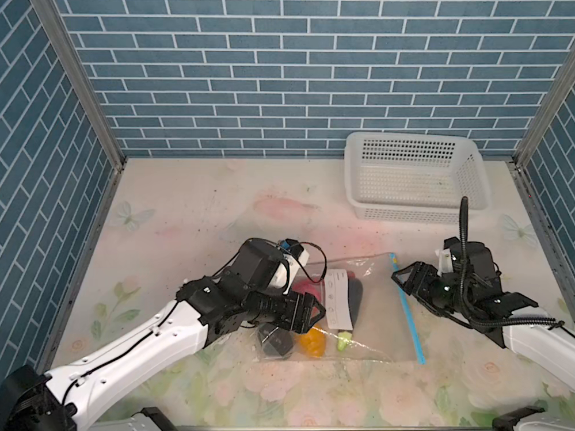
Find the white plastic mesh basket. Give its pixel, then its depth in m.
(404, 177), 1.189 m
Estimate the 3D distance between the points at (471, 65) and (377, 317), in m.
0.65
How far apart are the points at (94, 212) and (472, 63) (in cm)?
105.8
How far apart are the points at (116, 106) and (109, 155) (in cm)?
17.1
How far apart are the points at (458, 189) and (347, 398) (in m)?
0.62
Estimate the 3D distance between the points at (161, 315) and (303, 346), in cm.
37.2
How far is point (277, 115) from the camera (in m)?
1.16
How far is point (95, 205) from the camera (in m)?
1.17
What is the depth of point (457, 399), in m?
0.83
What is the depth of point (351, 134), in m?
1.17
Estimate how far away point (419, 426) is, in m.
0.80
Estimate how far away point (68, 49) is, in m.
0.98
